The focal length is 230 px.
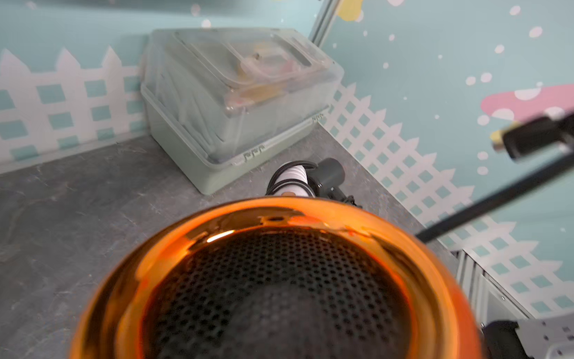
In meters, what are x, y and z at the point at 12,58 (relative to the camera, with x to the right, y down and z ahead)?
(-0.369, -0.151, 0.299)

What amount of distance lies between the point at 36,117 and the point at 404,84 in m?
0.801

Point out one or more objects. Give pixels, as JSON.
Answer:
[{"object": "clear lidded box", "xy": [230, 96]}, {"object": "orange ring", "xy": [165, 265]}]

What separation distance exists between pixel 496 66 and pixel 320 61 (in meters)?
0.390

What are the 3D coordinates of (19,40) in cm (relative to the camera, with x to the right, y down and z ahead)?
(-35.3, -17.1, 29.3)

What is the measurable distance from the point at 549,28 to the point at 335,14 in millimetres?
473

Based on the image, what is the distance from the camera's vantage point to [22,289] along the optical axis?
0.913 ft

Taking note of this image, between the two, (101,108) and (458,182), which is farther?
(458,182)

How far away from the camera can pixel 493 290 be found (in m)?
0.659

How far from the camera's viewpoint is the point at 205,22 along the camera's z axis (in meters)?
0.469

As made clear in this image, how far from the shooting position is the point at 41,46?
12.28 inches

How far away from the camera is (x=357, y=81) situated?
0.733m

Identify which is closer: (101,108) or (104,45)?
(104,45)

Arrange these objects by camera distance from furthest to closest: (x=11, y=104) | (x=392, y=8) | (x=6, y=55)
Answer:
(x=392, y=8)
(x=11, y=104)
(x=6, y=55)

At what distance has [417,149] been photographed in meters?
0.692

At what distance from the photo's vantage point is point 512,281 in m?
0.660

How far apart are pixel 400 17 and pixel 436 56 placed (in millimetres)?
135

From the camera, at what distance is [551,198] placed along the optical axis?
553 millimetres
